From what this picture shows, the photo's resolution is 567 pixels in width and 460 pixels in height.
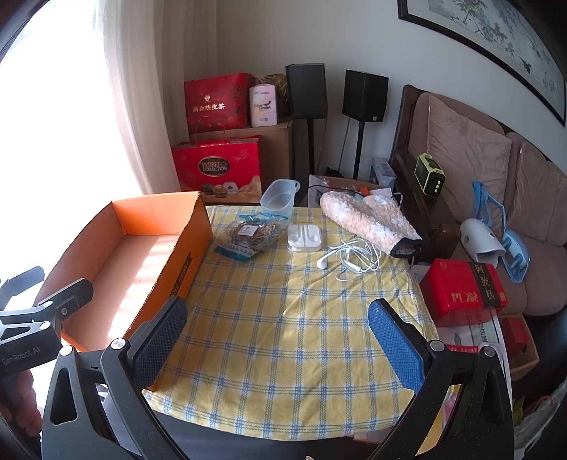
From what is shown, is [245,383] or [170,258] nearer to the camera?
[245,383]

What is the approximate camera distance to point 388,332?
0.08 metres

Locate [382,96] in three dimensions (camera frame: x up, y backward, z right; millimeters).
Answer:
(578, -699, 437)

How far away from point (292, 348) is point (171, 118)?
31.36 inches

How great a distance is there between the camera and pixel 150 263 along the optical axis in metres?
0.35

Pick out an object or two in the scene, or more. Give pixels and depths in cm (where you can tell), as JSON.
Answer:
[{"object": "fluffy pink slipper", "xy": [372, 219], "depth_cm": 32.9}, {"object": "brown sofa", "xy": [496, 184]}, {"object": "green radio", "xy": [430, 179], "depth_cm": 49.7}, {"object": "white earphone case", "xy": [304, 238], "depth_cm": 37.2}, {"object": "yellow checked tablecloth", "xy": [284, 318], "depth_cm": 27.0}, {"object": "red tin", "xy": [464, 287]}]

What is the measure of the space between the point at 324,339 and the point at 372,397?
0.10 meters

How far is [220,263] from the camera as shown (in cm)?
34.9

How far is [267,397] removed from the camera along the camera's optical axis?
19.0cm

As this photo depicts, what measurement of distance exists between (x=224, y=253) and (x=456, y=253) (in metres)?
0.72

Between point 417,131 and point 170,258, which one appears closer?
point 170,258

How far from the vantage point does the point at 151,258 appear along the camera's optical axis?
1.164 feet

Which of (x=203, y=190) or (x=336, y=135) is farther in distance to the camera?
(x=336, y=135)

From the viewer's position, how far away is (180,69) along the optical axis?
534 millimetres

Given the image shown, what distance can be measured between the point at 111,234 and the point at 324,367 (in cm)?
46.5

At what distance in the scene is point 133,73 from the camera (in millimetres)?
333

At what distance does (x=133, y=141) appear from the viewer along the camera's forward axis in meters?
0.41

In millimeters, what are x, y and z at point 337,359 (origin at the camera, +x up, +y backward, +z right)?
(-147, -223, 70)
